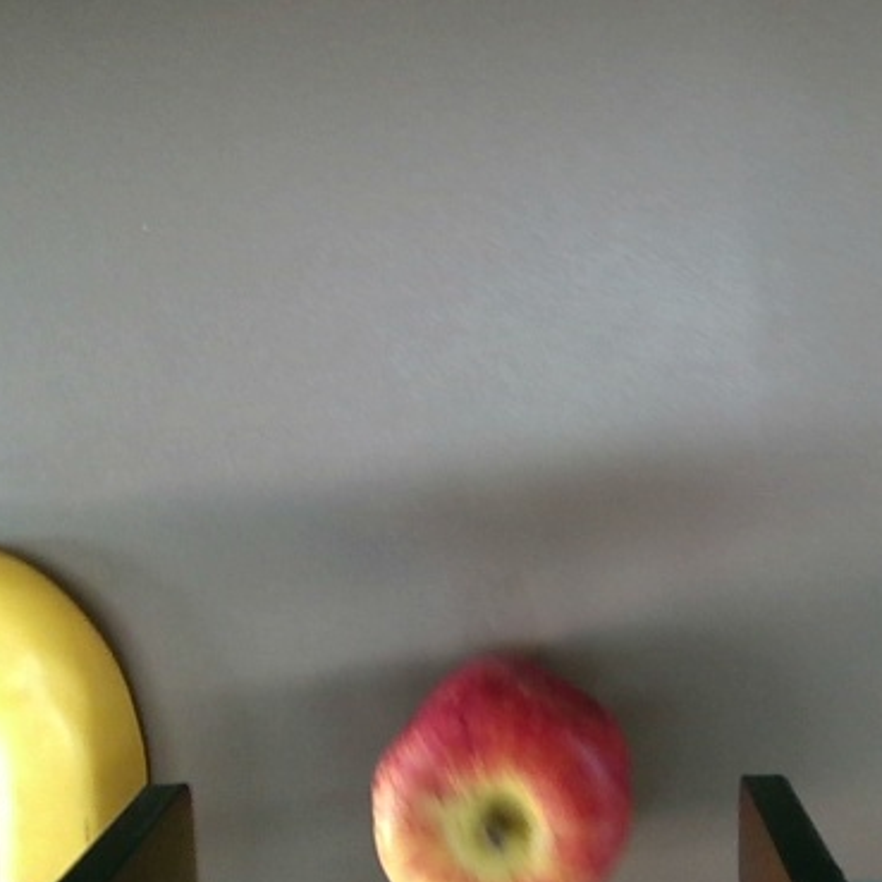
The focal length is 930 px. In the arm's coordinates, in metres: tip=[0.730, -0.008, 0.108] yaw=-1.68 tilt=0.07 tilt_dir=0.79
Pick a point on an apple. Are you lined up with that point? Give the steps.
Apple: pixel (503, 801)
Spot straight below the gripper: (518, 634)
Gap right in the image ≈ -0.002 m
Gap up in the image ≈ -0.031 m
Image right, in the arm's axes = (cos(yaw), sin(yaw)) = (cos(-1.68), sin(-1.68)) = (-0.109, -0.994)
Image up, in the arm's axes = (-sin(yaw), cos(yaw)) = (0.994, -0.109)
Move = gap right × image right + gap up × image up = -0.002 × (-0.109, -0.994) + (-0.031) × (0.994, -0.109) = (-0.031, 0.005) m
Goal = tip + move = (0.730, -0.008) + (-0.031, 0.005) = (0.699, -0.003) m
Length of the move = √((-0.031)² + 0.005²) = 0.031 m
Lined up (within 0.02 m)? 0.031 ≥ 0.02, so no
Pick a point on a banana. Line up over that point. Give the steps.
Banana: pixel (27, 706)
Spot straight below the gripper: (518, 634)
Gap right in the image ≈ -0.140 m
Gap up in the image ≈ -0.013 m
Image right, in the arm's axes = (cos(yaw), sin(yaw)) = (cos(-1.68), sin(-1.68)) = (-0.109, -0.994)
Image up, in the arm's axes = (-sin(yaw), cos(yaw)) = (0.994, -0.109)
Move = gap right × image right + gap up × image up = -0.140 × (-0.109, -0.994) + (-0.013) × (0.994, -0.109) = (0.002, 0.141) m
Goal = tip + move = (0.730, -0.008) + (0.002, 0.141) = (0.732, 0.133) m
Length of the move = √(0.002² + 0.141²) = 0.141 m
Already lined up (within 0.02 m)? 0.141 ≥ 0.02, so no
